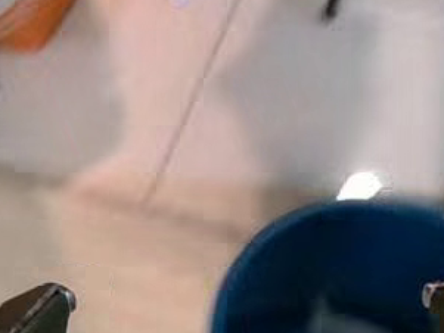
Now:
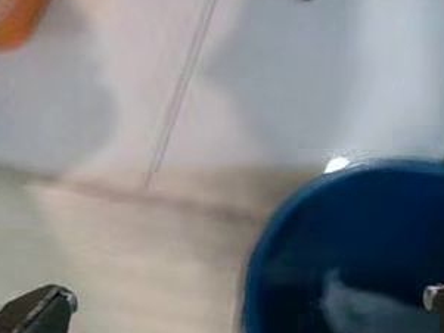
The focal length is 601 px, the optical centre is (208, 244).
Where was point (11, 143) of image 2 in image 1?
[21, 146]
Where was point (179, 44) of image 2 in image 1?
[194, 58]
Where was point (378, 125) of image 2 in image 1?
[385, 152]
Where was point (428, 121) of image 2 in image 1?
[437, 150]
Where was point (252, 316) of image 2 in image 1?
out of view
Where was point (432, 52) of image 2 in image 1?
out of view
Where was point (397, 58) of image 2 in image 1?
[411, 84]
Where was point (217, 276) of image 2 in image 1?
[211, 292]
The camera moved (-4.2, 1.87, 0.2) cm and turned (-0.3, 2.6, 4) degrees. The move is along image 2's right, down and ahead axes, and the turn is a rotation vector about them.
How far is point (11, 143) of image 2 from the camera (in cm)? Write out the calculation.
Same point in image 1: (21, 146)
Lens distortion: small
With the camera's turn undone = (21, 146) rotated by (0.3, -2.6, -4) degrees = (-16, 156)
Shift in x = -16 - 11 = -27 px
Pixels from centre = -16 - 208 = -224 px
Depth = (focal length * move right - pixels from centre * move ahead) / shift = (601 * (-4.2) - (-224) * 0.2) / (-27) = (-2524.2 - (-44.8)) / (-27) = -2479.4 / (-27) = 91.8 cm
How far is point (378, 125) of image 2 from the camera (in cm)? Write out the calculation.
Same point in image 1: (385, 152)
Lens distortion: small
With the camera's turn undone = (385, 152) rotated by (0.3, -2.6, -4) degrees = (349, 139)
Shift in x = 349 - 378 = -29 px
Pixels from centre = 349 - 208 = 141 px
Depth = (focal length * move right - pixels from centre * move ahead) / shift = (601 * (-4.2) - 141 * 0.2) / (-29) = (-2524.2 - 28.2) / (-29) = -2552.4 / (-29) = 88.0 cm
